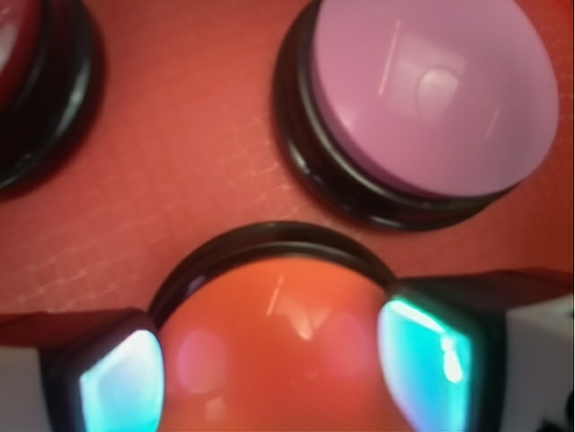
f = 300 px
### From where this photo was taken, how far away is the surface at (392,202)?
The surface at (392,202) sits about 77 mm away.

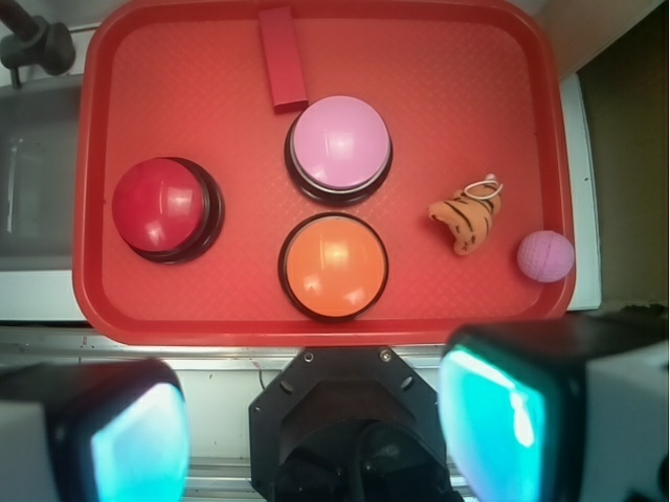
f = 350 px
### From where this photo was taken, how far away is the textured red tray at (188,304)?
The textured red tray at (188,304) sits about 280 mm away.

